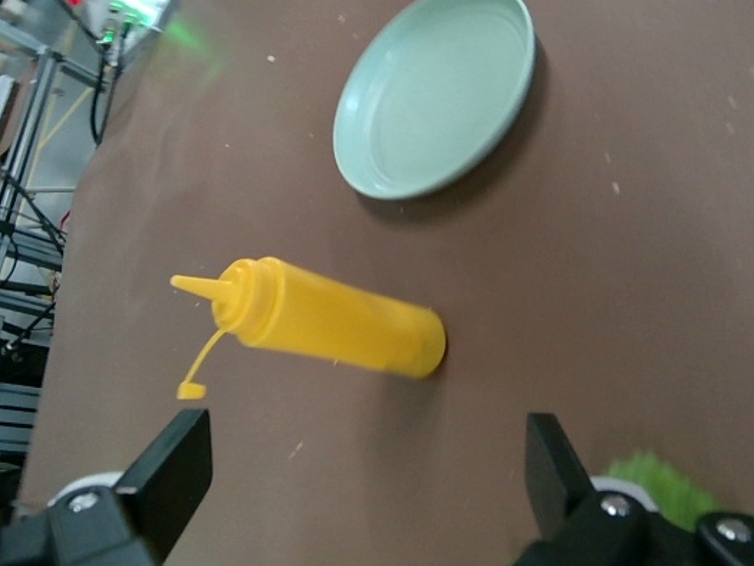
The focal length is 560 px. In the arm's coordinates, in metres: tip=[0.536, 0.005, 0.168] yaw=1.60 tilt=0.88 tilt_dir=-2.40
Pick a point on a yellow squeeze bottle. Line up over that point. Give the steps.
Yellow squeeze bottle: pixel (277, 306)
Where the gripper would land: (597, 466)
Gap right in the image ≈ -0.083 m
Gap up in the image ≈ 0.064 m
Image right, in the arm's axes = (cos(yaw), sin(yaw)) = (cos(1.60), sin(1.60)) = (-0.029, 1.000)
Image up, in the arm's axes = (-sin(yaw), cos(yaw)) = (-1.000, -0.029)
Move = gap right × image right + gap up × image up = -0.083 × (-0.029, 1.000) + 0.064 × (-1.000, -0.029) = (-0.062, -0.085) m
New position = tip + move = (0.536, 0.005) + (-0.062, -0.085) = (0.474, -0.080) m
Distance to move = √((-0.062)² + (-0.085)²) = 0.105 m
Lined up before the move (within 0.02 m)? 0.105 ≥ 0.02, so no
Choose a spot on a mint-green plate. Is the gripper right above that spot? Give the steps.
Mint-green plate: pixel (433, 92)
Where the gripper would land: (597, 466)
Gap right in the image ≈ -0.088 m
Gap up in the image ≈ 0.298 m
Image right, in the arm's axes = (cos(yaw), sin(yaw)) = (cos(1.60), sin(1.60)) = (-0.029, 1.000)
Image up, in the arm's axes = (-sin(yaw), cos(yaw)) = (-1.000, -0.029)
Move = gap right × image right + gap up × image up = -0.088 × (-0.029, 1.000) + 0.298 × (-1.000, -0.029) = (-0.295, -0.097) m
New position = tip + move = (0.536, 0.005) + (-0.295, -0.097) = (0.241, -0.092) m
Distance to move = √((-0.295)² + (-0.097)²) = 0.311 m
Lined up (within 0.02 m)? 0.311 ≥ 0.02, so no
